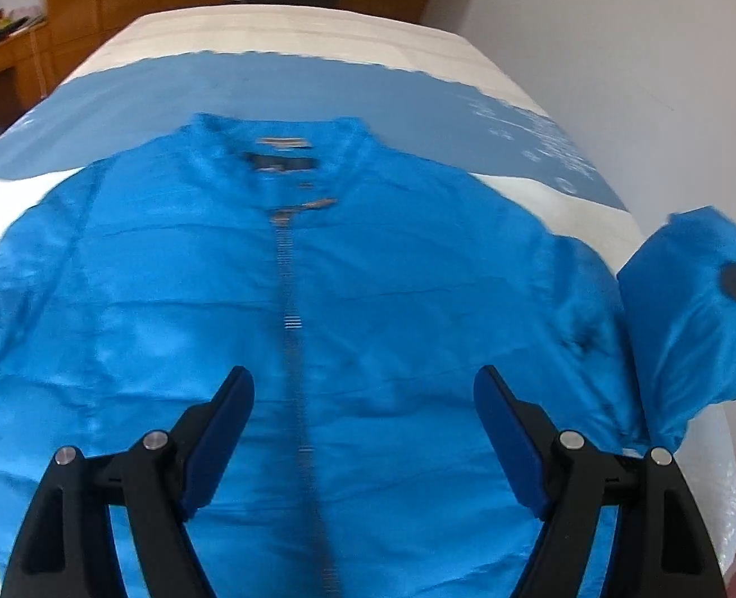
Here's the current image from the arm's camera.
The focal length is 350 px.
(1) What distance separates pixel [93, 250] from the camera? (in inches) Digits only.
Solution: 7.0
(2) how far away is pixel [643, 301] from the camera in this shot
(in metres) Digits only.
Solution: 0.199
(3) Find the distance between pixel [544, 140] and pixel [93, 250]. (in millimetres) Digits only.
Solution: 583
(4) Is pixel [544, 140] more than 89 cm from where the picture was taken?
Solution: No.
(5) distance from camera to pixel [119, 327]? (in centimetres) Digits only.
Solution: 16.0
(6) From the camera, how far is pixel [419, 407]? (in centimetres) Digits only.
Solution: 17.8
